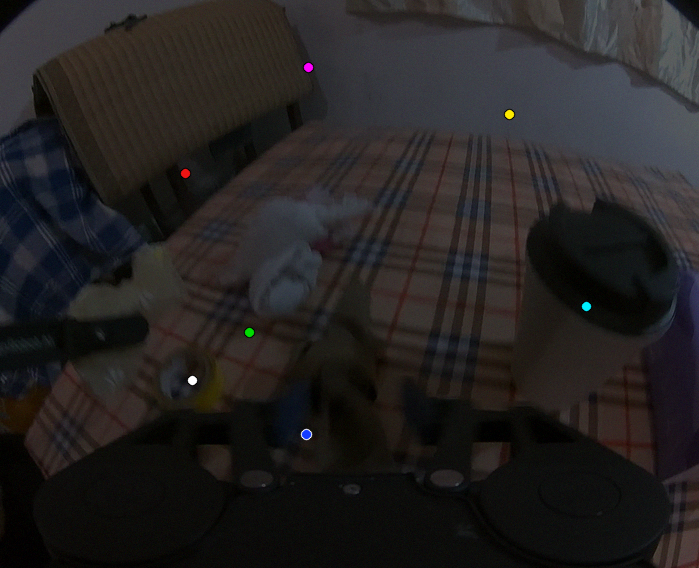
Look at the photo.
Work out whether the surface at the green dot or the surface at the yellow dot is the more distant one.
surface at the yellow dot

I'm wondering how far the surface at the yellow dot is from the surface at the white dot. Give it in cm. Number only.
109.1

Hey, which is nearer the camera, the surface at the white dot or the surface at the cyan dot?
surface at the cyan dot

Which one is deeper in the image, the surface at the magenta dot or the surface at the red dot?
surface at the red dot

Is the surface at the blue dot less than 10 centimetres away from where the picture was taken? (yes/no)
no

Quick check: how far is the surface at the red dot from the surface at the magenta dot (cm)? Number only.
71.9

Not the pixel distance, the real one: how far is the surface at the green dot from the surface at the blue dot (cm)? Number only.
10.9

